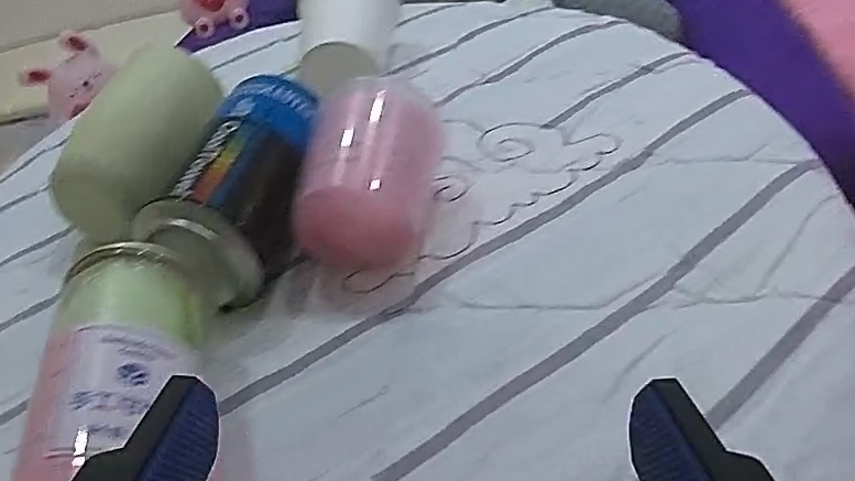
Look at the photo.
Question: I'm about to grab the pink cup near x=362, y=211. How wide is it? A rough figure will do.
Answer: 6 centimetres

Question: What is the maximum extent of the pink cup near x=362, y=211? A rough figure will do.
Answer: 9 centimetres

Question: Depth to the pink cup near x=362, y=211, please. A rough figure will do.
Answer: 27 centimetres

